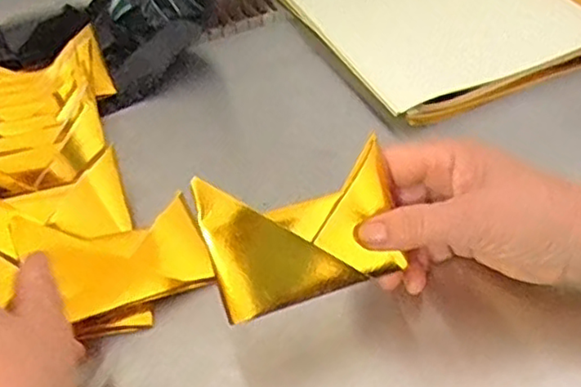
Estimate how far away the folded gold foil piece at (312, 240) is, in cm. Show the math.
Endpoints: (207, 248), (394, 202)
Physical span ≈ 10.0 cm
Span in pixels = √((394 - 207)² + (248 - 202)²) = 193 px
Focal length ≈ 650 px
Depth = focal length · physical span / span in pixels = 650 · 10.0 / 193 = 33.7 cm
